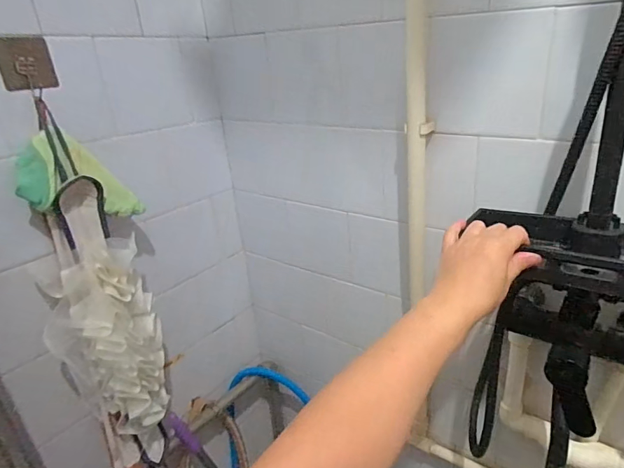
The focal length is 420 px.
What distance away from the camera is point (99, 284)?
2.153 feet

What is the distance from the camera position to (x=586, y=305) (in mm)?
437

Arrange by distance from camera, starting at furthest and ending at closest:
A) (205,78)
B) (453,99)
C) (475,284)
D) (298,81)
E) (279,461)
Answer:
(298,81) → (205,78) → (453,99) → (475,284) → (279,461)

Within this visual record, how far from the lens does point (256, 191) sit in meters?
0.956

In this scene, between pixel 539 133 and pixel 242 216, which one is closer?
pixel 539 133

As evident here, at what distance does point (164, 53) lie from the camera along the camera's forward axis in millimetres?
756

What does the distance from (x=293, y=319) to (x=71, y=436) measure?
0.523 meters

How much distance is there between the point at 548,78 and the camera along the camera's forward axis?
478mm

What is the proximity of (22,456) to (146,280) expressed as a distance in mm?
303

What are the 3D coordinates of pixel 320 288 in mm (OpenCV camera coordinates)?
(25, 145, 1115)

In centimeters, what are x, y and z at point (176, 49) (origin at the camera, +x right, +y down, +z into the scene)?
(-24.0, -33.0, 77.0)

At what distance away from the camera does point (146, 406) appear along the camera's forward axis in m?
0.710

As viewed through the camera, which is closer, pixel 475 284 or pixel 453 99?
pixel 475 284

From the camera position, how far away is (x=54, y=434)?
726mm

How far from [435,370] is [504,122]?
1.176 feet

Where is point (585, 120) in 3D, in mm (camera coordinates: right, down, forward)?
(289, -121, 418)

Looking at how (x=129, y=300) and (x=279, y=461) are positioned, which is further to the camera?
(x=129, y=300)

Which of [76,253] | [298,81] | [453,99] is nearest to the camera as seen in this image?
[453,99]

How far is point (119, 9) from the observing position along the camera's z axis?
0.686 meters

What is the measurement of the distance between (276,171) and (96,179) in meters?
0.423

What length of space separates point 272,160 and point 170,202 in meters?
0.257

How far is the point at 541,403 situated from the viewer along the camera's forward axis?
0.619 meters

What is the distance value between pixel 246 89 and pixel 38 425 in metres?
0.701
